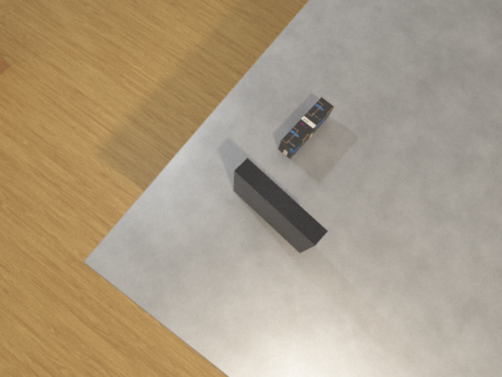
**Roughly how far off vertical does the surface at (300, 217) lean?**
90 degrees

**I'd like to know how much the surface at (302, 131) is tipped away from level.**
0 degrees

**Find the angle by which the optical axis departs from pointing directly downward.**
17 degrees

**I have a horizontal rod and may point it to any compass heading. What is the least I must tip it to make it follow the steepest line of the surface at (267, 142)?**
0 degrees

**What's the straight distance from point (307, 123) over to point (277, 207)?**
16.7 centimeters

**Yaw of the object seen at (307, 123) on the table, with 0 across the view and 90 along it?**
49 degrees

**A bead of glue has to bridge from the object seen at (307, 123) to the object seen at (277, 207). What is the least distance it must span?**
7.5 centimeters

